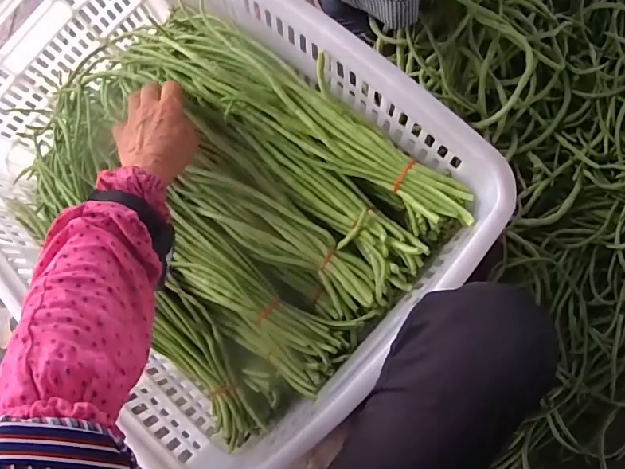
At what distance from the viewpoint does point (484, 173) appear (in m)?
0.419

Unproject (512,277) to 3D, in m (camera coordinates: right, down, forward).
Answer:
(0.287, 0.067, 0.663)

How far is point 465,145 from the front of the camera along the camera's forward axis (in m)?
0.419

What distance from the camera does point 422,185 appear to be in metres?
0.474

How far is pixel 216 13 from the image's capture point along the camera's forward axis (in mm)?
575

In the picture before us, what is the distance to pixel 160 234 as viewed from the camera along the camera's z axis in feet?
1.397

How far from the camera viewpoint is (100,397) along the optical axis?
0.279 m

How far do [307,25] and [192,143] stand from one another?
0.166m

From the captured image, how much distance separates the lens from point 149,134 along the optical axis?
0.456 metres

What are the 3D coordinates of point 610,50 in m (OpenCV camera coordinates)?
(0.476, -0.266, 0.624)

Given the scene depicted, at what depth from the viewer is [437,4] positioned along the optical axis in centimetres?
65.1

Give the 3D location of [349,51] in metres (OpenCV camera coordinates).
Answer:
(0.037, -0.169, 0.433)

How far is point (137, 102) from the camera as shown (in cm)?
48.9
